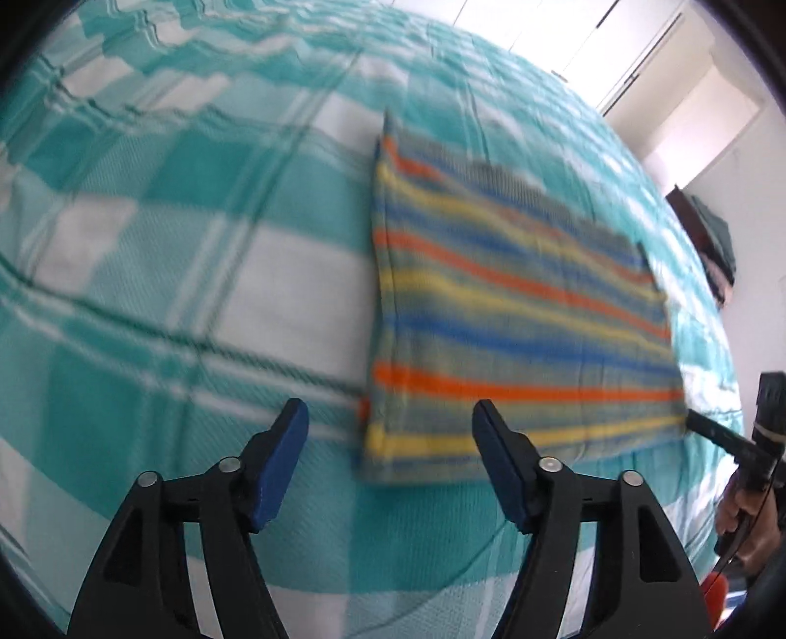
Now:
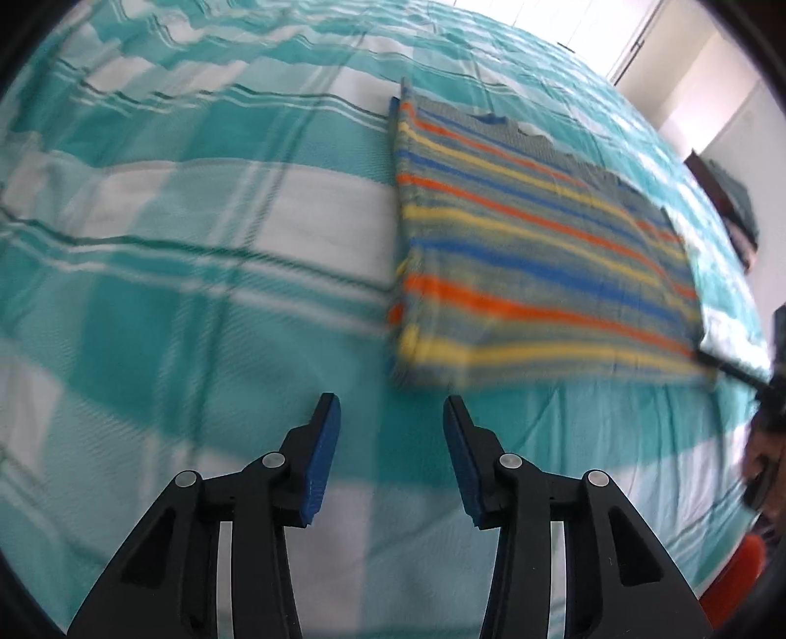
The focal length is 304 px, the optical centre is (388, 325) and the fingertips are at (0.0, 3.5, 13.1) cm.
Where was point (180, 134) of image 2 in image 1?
[145, 167]
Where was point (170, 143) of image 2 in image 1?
[134, 176]
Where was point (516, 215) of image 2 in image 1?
[495, 278]
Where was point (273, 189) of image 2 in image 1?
[239, 254]
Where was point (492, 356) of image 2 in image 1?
[466, 444]
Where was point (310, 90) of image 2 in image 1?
[292, 120]
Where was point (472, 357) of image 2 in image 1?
[444, 447]
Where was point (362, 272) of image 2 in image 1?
[331, 367]
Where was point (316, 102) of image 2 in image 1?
[297, 137]
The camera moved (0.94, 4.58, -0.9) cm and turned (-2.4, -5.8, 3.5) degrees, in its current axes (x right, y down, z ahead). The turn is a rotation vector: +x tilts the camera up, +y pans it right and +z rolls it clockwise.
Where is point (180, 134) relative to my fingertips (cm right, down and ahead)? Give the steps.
In image 1: (145, 167)
Lens distortion: too large to triangulate
Estimated depth ≈ 16.0 cm
Right of the camera ≈ -16.4 cm
Down from the camera ≈ -14.9 cm
Offset = (right, down, depth) − fingertips = (-16.4, -14.9, 16.0) − (0.0, 3.5, 13.1) = (-16.4, -18.4, 2.9) cm
Between the fingers? no
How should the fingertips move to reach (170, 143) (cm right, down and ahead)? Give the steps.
In image 1: (134, 176)
Lens distortion: too large to triangulate
Estimated depth ≈ 15.6 cm
Right of the camera ≈ -16.9 cm
Down from the camera ≈ -14.0 cm
Offset = (right, down, depth) − fingertips = (-16.9, -14.0, 15.6) − (0.0, 3.5, 13.1) = (-16.9, -17.5, 2.5) cm
Between the fingers? no
